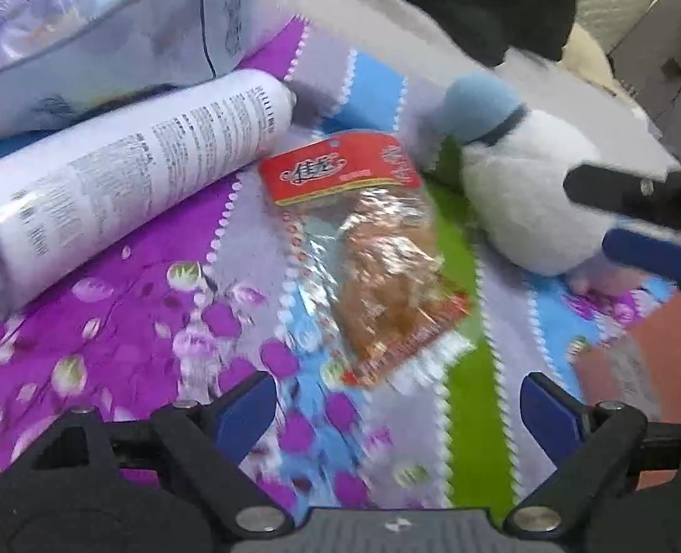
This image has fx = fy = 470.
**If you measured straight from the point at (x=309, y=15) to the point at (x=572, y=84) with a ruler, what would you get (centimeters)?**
61.5

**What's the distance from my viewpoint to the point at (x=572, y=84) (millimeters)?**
746

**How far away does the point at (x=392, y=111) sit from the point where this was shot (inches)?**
14.1

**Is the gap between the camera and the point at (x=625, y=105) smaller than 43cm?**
no

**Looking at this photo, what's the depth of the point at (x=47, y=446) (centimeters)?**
7.8

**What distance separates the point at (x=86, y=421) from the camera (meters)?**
0.087

